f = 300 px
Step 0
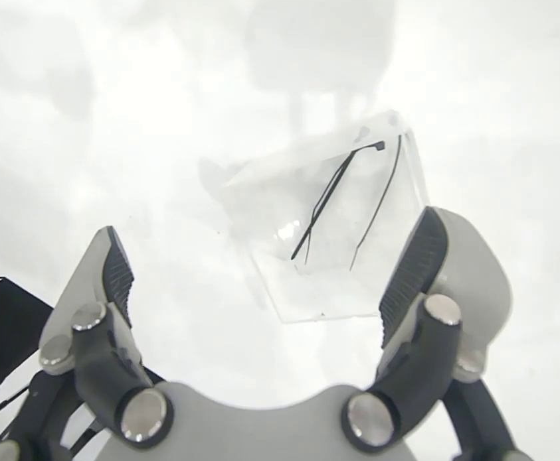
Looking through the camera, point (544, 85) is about 12.9 centimetres away.
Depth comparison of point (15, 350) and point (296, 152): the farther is point (15, 350).
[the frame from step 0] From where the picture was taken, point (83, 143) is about 20.2 centimetres away.
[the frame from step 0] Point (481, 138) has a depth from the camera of 14.4 centimetres.
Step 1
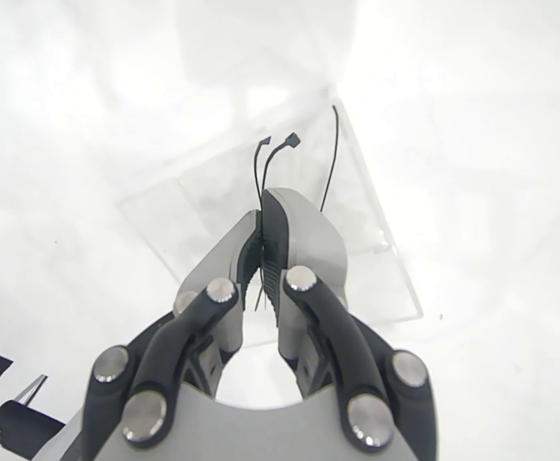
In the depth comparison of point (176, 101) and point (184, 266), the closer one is point (176, 101).
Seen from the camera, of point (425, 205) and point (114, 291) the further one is point (114, 291).
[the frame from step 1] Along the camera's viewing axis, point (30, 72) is 12.8 centimetres out.
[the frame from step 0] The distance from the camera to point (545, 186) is 14.8 centimetres.
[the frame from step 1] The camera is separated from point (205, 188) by 15.1 centimetres.
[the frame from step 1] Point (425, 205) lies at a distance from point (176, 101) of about 12.5 centimetres.
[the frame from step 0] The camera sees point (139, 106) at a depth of 17.7 centimetres.
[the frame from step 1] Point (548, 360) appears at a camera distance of 18.3 centimetres.
